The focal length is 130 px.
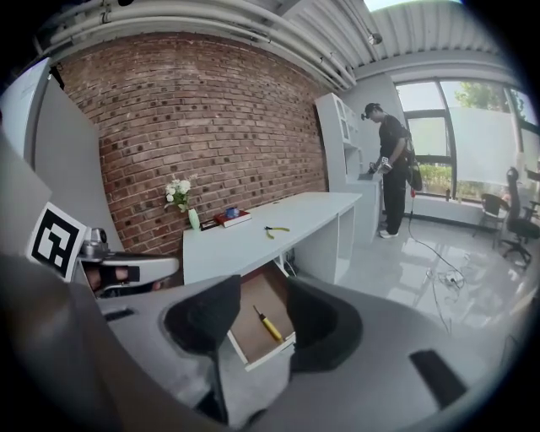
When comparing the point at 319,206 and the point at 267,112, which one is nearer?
the point at 319,206

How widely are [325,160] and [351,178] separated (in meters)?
0.430

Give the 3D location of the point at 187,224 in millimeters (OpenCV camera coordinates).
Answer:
(-504, 57, 752)

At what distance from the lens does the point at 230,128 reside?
2.657ft

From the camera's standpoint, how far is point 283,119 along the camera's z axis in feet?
3.501

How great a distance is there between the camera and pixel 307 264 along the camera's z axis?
109.4cm

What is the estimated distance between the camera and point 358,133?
62.94 inches

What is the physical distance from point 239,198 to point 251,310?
727 mm

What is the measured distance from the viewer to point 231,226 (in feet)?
2.195

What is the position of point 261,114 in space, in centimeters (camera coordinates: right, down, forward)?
(-3.7, -87.3, 92.4)

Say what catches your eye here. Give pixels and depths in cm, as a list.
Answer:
- drawer [261, 295]: 49.0 cm
- screwdriver [268, 326]: 38.0 cm

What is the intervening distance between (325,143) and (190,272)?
1.778 metres

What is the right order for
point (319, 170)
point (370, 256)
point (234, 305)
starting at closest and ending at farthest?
1. point (234, 305)
2. point (370, 256)
3. point (319, 170)

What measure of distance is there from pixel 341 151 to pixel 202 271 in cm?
169.8

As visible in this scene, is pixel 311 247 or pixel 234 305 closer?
pixel 234 305

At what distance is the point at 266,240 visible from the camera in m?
0.462

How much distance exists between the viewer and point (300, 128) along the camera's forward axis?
1.212m

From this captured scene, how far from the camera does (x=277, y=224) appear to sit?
0.594 m
